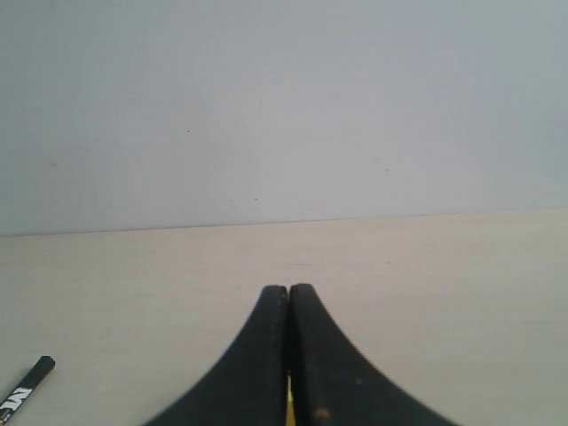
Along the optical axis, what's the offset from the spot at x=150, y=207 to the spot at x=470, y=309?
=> -9.6 inches.
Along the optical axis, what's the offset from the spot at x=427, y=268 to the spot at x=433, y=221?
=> 5.0 inches.
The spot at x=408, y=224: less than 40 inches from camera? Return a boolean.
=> True
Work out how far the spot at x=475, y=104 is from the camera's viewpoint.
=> 24.8 inches.
